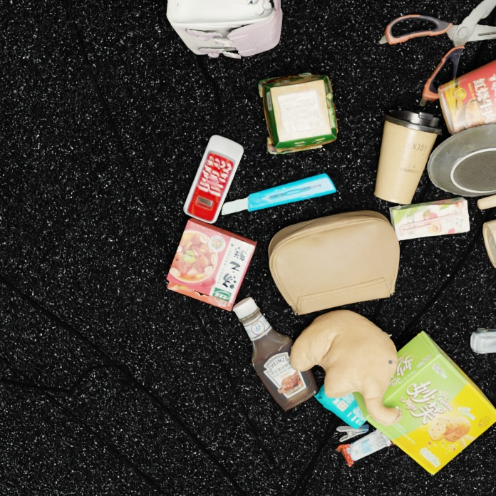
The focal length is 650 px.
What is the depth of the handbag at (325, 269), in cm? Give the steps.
Opposite edges: (271, 274), (399, 248)
Physical size across the line of sight ≈ 20.8 cm
Size in the image = √((399 - 271)² + (274 - 248)²) = 131 px
Distance from the camera = focal length · physical size / size in the image = 650 · 20.8 / 131 = 103.2 cm
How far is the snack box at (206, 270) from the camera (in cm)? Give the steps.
Opposite edges: (223, 229), (197, 299)
Physical size across the line of sight ≈ 12.0 cm
Size in the image = √((223 - 197)² + (299 - 229)²) = 75 px
Distance from the camera = focal length · physical size / size in the image = 650 · 12.0 / 75 = 104.0 cm
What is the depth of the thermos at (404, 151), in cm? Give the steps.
Opposite edges: (414, 111), (402, 204)
Physical size across the line of sight ≈ 14.6 cm
Size in the image = √((414 - 402)² + (204 - 111)²) = 94 px
Distance from the camera = focal length · physical size / size in the image = 650 · 14.6 / 94 = 101.0 cm
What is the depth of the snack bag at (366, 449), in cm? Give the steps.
Opposite edges: (343, 456), (385, 434)
Physical size across the line of sight ≈ 8.1 cm
Size in the image = √((385 - 343)² + (456 - 434)²) = 47 px
Distance from the camera = focal length · physical size / size in the image = 650 · 8.1 / 47 = 112.0 cm
